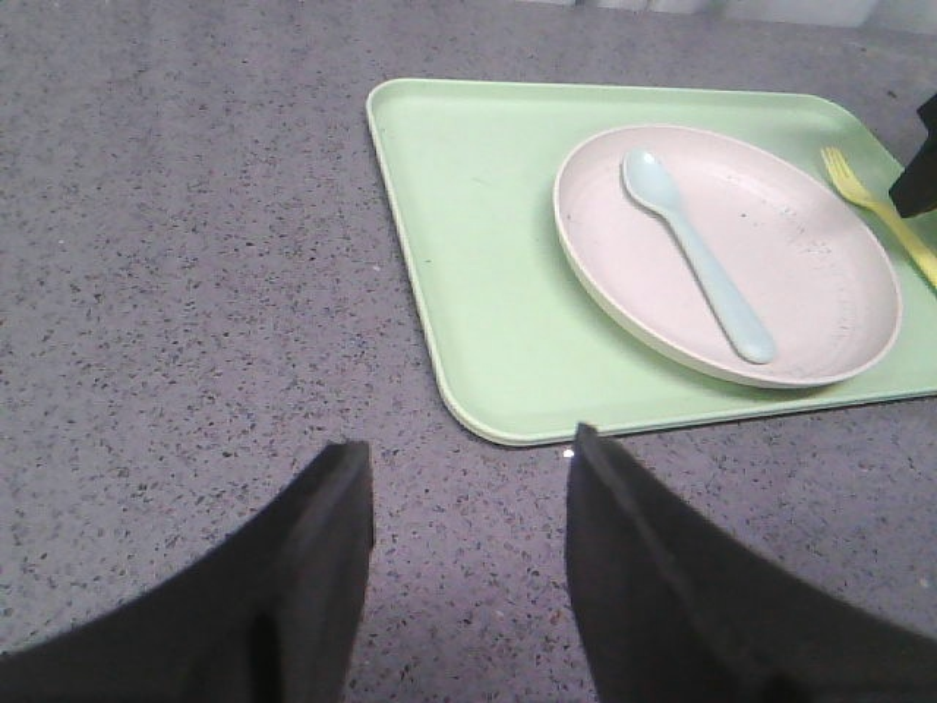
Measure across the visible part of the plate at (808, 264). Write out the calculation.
Real span ≈ 19.5 cm
Opposite edges: (562, 167), (888, 350)
Span in the image = √((888 − 562)² + (350 − 167)²) = 374 px
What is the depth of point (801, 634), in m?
0.065
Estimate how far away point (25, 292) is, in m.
0.318
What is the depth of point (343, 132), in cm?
43.6
